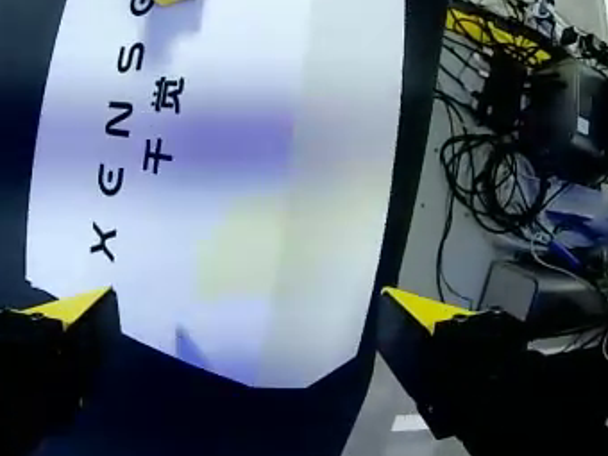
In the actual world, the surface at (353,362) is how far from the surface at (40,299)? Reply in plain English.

Around 21.5 cm.

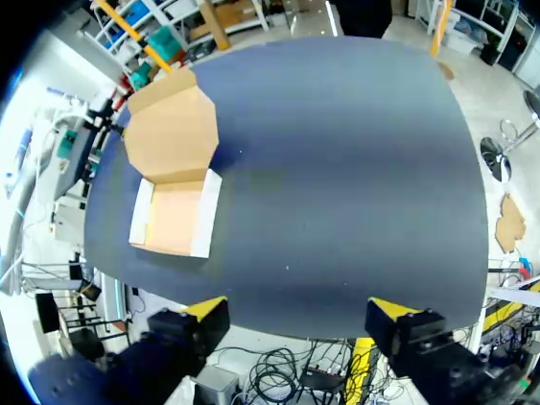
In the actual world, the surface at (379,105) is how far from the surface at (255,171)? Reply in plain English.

Around 26.3 cm.

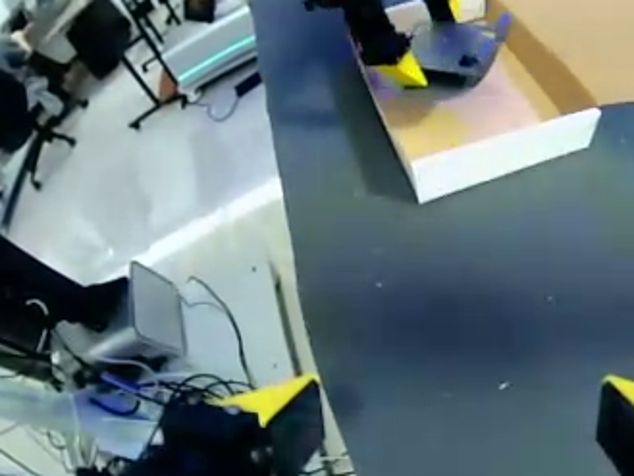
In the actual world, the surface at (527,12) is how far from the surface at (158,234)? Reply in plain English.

Around 148.2 cm.

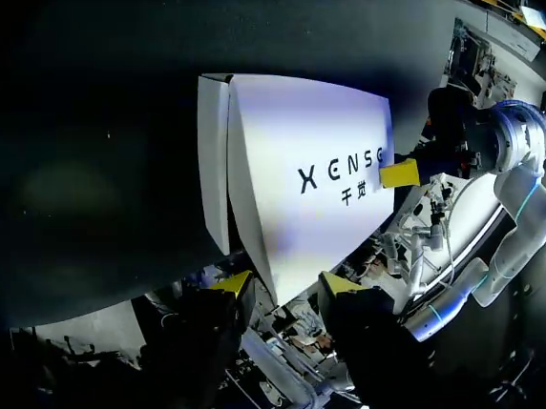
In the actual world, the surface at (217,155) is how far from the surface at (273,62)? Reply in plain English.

Around 8.9 cm.

